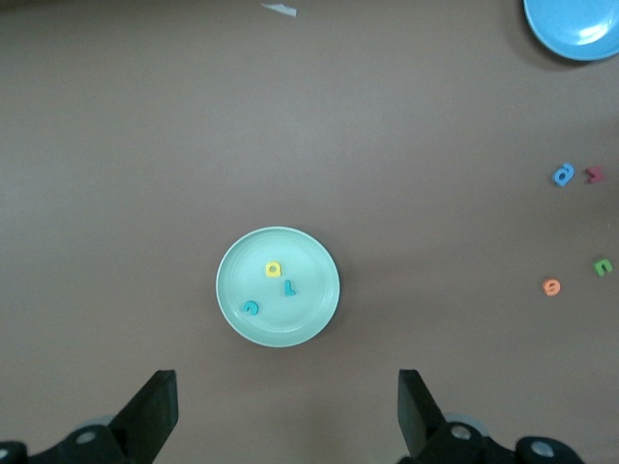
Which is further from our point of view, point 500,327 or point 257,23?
point 500,327

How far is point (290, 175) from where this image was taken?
602 millimetres

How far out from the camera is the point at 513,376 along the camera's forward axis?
64.0 cm

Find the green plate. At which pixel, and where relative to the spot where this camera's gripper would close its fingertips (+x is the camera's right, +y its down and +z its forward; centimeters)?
(301, 319), offset (-0.8, 7.6, 46.0)

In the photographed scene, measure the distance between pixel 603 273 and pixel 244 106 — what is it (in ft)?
2.109

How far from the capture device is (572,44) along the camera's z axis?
564 mm

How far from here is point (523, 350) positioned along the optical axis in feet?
2.079

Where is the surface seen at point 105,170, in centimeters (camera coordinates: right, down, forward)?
(-33.6, -10.7, 60.5)

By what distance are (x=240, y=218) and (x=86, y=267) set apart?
0.275 meters

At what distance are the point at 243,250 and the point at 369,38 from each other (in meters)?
0.387

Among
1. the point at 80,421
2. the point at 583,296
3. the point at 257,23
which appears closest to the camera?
the point at 257,23

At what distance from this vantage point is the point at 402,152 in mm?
595

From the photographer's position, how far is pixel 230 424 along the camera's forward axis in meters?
0.659

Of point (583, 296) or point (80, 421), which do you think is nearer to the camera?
point (583, 296)

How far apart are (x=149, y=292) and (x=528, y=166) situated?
65.5cm

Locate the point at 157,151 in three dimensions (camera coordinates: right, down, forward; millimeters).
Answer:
(-250, -137, 600)

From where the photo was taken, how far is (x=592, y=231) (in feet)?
1.990

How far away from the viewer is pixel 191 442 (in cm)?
66.4
